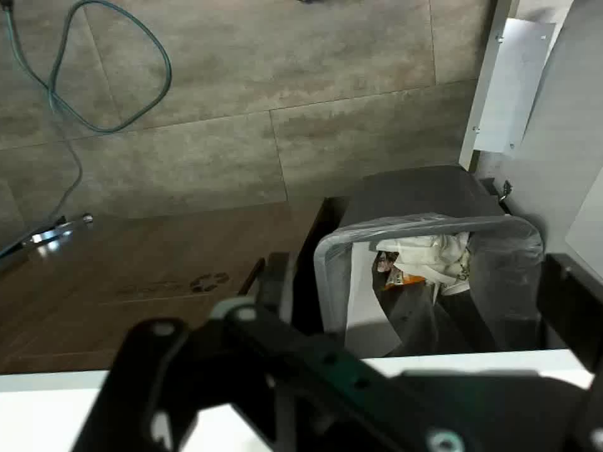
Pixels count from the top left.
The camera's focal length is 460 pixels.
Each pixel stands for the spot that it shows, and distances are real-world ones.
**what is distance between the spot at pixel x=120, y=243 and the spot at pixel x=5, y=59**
Approximately 0.645 meters.

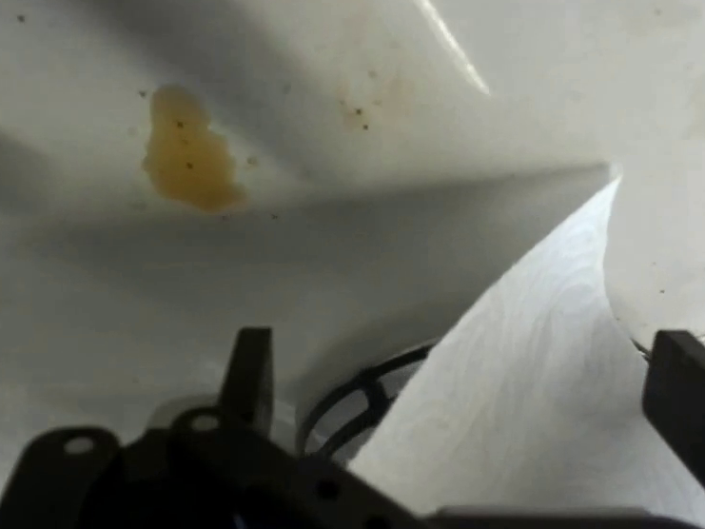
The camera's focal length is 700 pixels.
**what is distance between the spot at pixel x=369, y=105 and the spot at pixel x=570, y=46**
Approximately 0.049 meters.

